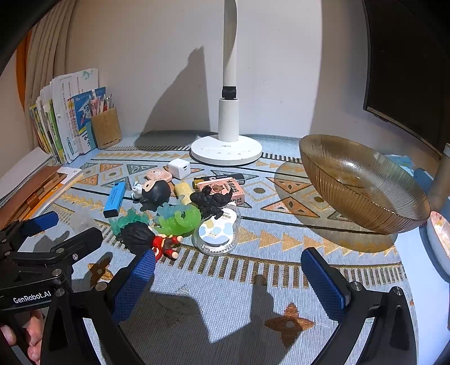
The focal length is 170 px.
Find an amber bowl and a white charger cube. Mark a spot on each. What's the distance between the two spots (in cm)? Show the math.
Amber bowl: at (366, 186), depth: about 27.8 cm
White charger cube: at (179, 168), depth: about 27.4 cm
Gap across the image: about 37.3 cm
Depth gap = 27.8 - 27.4 = 0.4 cm
Total distance = sqrt(gap across the image^2 + depth gap^2) = sqrt(37.3^2 + 0.4^2) = 37.3 cm
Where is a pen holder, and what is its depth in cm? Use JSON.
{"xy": [105, 123], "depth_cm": 40.2}
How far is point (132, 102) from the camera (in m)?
0.436
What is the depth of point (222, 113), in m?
0.352
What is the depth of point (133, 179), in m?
0.291
